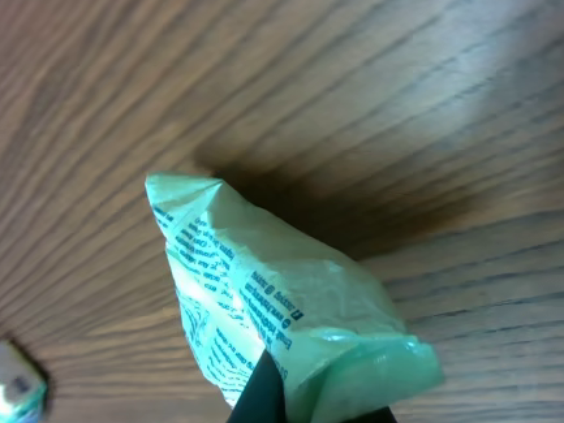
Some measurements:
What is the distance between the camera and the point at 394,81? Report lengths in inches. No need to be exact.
Approximately 5 in.
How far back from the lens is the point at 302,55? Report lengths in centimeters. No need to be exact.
Approximately 13 cm.
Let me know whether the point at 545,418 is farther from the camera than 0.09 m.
Yes.
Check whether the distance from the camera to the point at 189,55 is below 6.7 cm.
No.
